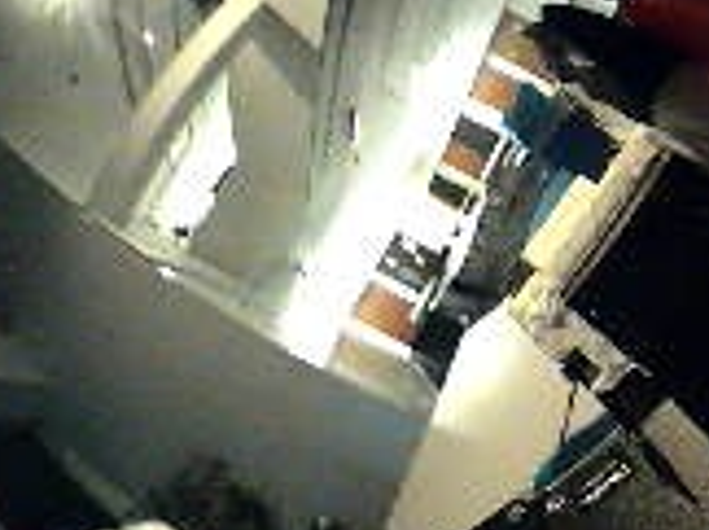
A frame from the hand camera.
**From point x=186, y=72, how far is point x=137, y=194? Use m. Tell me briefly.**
~1.21 m

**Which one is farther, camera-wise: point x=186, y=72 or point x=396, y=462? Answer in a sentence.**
Point x=186, y=72 lies farther out.

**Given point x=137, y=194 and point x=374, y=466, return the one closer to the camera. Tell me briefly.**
Closer: point x=374, y=466

